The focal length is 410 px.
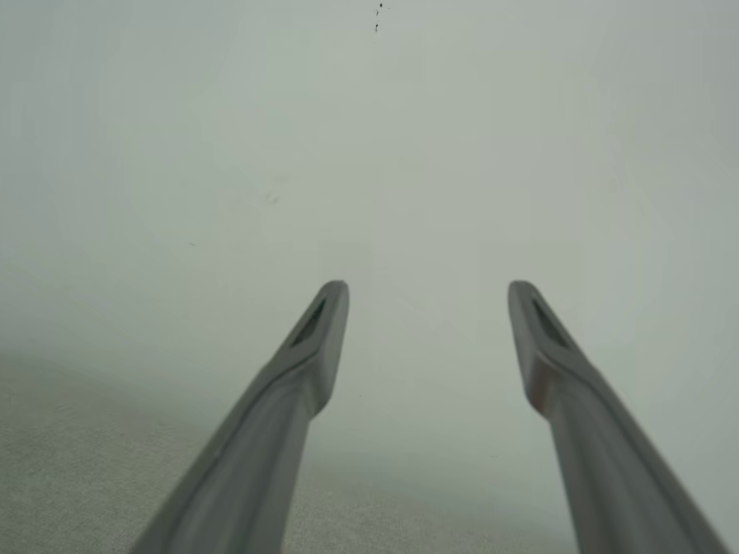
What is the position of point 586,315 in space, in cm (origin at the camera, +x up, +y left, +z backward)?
(-4.9, -27.8, -48.5)

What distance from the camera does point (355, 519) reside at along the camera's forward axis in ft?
1.210

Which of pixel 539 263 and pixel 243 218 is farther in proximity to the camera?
pixel 243 218

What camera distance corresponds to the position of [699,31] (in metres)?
0.409

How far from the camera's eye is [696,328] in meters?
0.452

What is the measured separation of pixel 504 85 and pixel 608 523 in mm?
522

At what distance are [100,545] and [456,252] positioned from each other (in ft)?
1.421

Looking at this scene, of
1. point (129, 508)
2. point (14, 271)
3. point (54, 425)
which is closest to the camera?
point (129, 508)

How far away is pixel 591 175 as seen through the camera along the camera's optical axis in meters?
0.464

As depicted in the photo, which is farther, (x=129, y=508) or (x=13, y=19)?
(x=13, y=19)

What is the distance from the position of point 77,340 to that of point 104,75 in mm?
408

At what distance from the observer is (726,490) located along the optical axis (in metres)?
0.463

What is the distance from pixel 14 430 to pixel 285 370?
1.478 ft

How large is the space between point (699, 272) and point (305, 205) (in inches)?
20.30

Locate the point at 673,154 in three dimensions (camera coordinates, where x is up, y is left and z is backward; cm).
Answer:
(14.9, -36.6, -43.5)

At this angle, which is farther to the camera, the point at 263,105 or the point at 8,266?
the point at 8,266

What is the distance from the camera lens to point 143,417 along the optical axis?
458mm

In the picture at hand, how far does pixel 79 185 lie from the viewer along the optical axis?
648mm

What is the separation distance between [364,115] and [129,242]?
0.398 metres

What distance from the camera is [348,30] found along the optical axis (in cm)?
51.9

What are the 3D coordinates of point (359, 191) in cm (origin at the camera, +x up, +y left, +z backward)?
(11.4, 1.3, -54.2)

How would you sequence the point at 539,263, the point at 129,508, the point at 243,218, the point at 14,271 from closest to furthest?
1. the point at 129,508
2. the point at 539,263
3. the point at 243,218
4. the point at 14,271

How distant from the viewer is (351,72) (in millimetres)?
525
